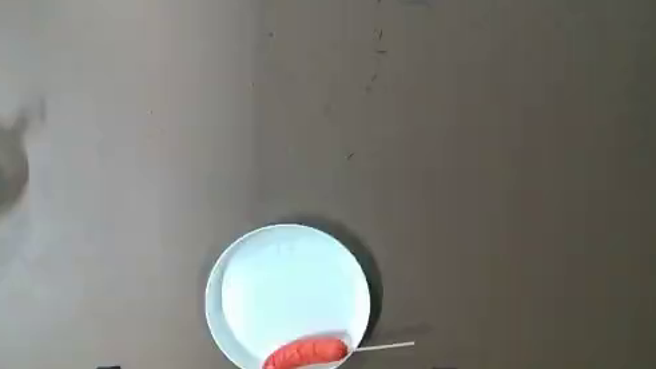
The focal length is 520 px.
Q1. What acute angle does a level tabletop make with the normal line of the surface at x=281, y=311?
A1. 90°

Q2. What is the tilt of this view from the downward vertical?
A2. 6°

